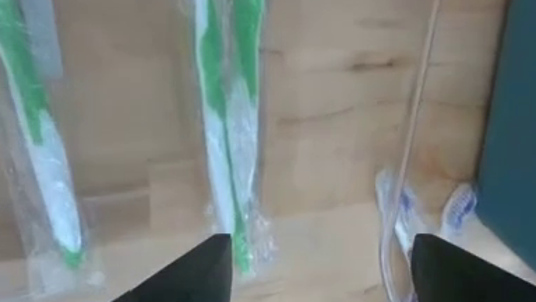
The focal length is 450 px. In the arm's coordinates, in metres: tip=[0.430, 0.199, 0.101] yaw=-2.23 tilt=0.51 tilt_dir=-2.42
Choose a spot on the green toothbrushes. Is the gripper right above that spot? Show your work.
Green toothbrushes: at (217, 74)
Where the gripper would land: (193, 126)
Gap right in the image ≈ 0.011 m
Gap up in the image ≈ 0.021 m
Image right, in the arm's axes = (cos(yaw), sin(yaw)) = (cos(-2.23), sin(-2.23)) = (-0.612, -0.790)
Image up, in the arm's axes = (-sin(yaw), cos(yaw)) = (0.790, -0.612)
Move = gap right · image right + gap up · image up = 0.011 · (-0.612, -0.790) + 0.021 · (0.790, -0.612) = (0.010, -0.022) m
Target = tip + move = (0.430, 0.199) + (0.010, -0.022) = (0.440, 0.177) m
Distance to move = √(0.010² + (-0.022)²) = 0.024 m
Lined up (within 0.02 m)? 0.024 ≥ 0.02, so no
